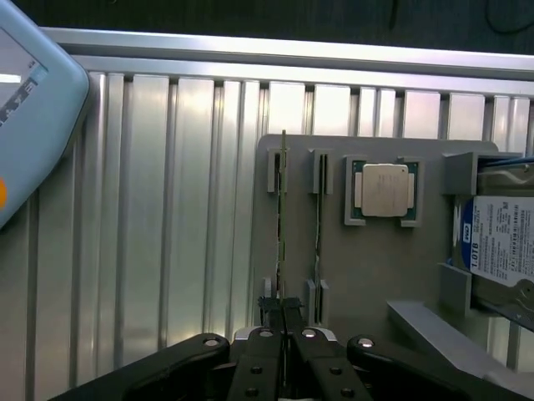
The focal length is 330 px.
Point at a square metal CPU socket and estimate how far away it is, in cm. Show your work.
Pixel: (385, 191)
Endpoints: (382, 164), (382, 216)
Size in pixels = 216 - 164 = 52 px
True size: about 4.3 cm
Depth = focal length * true size / size in pixels = 330 * 4.3 / 52 = 27.3 cm
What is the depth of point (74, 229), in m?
0.291
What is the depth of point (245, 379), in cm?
7.9
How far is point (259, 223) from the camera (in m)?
0.287
